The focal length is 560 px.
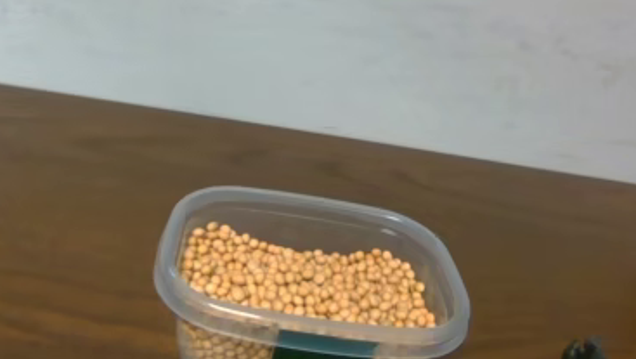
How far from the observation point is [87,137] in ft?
1.68

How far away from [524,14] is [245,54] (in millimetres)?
287

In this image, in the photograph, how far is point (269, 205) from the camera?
34.0 centimetres

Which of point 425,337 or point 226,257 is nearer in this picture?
point 425,337

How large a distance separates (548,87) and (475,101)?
7.9 centimetres

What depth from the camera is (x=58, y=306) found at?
32.1 centimetres

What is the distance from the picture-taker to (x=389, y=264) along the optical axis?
332mm

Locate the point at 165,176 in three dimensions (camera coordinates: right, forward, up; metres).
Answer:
(-0.133, 0.480, 0.003)

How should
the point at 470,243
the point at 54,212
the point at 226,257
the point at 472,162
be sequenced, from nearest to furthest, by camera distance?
the point at 226,257 < the point at 54,212 < the point at 470,243 < the point at 472,162

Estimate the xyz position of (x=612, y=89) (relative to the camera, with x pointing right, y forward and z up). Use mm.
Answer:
(319, 652, 97)

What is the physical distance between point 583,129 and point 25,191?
588mm

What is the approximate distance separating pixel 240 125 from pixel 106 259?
270 mm

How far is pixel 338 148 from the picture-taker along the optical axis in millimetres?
607

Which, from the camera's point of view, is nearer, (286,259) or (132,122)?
(286,259)

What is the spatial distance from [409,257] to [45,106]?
41.7cm

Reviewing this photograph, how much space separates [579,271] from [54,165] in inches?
17.89

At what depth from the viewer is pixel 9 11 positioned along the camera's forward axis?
1.776ft

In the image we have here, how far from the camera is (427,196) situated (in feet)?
1.81

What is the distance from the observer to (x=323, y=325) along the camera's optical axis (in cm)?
25.3

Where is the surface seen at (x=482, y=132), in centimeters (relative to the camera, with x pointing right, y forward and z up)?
(18.4, 66.0, 5.2)

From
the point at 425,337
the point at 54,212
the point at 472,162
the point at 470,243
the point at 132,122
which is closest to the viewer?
the point at 425,337

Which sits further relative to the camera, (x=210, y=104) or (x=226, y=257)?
(x=210, y=104)

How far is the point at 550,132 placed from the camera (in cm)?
66.9
